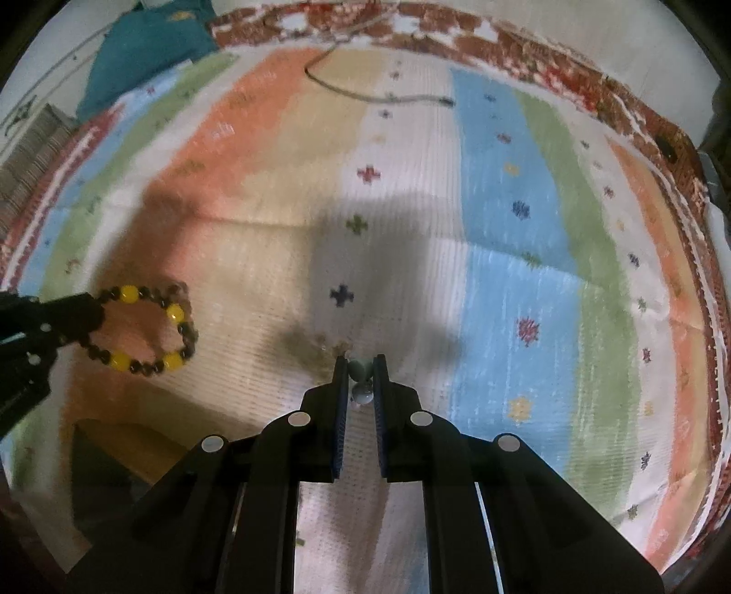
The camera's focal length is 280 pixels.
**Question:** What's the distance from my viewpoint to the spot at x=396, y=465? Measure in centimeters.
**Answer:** 6.6 cm.

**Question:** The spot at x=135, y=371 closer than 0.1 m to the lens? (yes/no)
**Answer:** No.

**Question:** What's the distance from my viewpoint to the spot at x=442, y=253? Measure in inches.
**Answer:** 7.9 in.

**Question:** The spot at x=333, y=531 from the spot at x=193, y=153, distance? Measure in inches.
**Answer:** 14.5 in.

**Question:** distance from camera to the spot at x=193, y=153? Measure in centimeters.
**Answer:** 24.0 cm.

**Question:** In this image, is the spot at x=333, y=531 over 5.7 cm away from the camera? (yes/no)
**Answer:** Yes.

